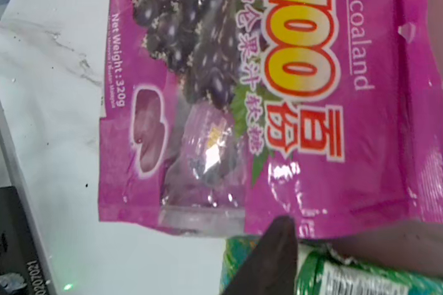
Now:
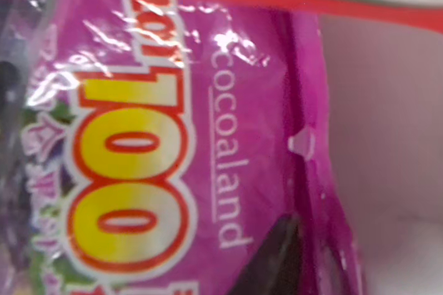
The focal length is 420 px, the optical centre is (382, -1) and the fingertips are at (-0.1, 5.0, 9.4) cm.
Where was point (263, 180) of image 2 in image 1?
[381, 53]
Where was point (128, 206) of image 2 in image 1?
[300, 60]
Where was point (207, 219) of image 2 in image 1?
[346, 72]
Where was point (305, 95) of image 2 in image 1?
[408, 6]
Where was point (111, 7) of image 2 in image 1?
out of view
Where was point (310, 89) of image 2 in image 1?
[411, 1]
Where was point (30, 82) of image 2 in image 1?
out of view
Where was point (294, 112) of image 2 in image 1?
[400, 16]
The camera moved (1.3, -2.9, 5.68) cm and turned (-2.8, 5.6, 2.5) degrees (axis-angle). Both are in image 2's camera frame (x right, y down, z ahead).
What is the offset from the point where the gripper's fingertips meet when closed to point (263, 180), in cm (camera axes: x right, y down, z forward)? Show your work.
Same point in image 1: (381, 53)
Lens distortion: small
Without the rotation = (381, 53) rotated by (2.8, -5.6, -2.5) degrees = (342, 33)
Shift in y = 33 − 180 = -147 px
Pixels from centre = 33 − (-1) = 34 px
Depth = (focal length × move down − pixels from centre × move ahead) / shift = (420 × (-2.9) − 34 × 5.68) / (-147) = (-1218 − 193.12) / (-147) = -1411.12 / (-147) = 9.6 cm
Right of the camera ≈ -2.7 cm
Down from the camera ≈ 3.9 cm
From the fingertips = (right, down, depth) − fingertips = (-2.7, 3.9, 9.6) − (-0.1, 5.0, 9.4) = (-2.6, -1.1, 0.2) cm
Is that point where the fingertips would close? maybe
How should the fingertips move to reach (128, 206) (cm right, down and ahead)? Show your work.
Same point in image 1: (300, 60)
Lens distortion: small
Without the rotation = (300, 60) rotated by (2.8, -5.6, -2.5) degrees = (259, 45)
Shift in y = 45 − 206 = -161 px
Pixels from centre = 45 − (-1) = 46 px
Depth = (focal length × move down − pixels from centre × move ahead) / shift = (420 × (-2.9) − 46 × 5.68) / (-161) = (-1218 − 261.28) / (-161) = -1479.28 / (-161) = 9.2 cm
Right of the camera ≈ -5.6 cm
Down from the camera ≈ 4.2 cm
From the fingertips = (right, down, depth) − fingertips = (-5.6, 4.2, 9.2) − (-0.1, 5.0, 9.4) = (-5.5, -0.8, -0.2) cm
Is that point where the fingertips would close? no
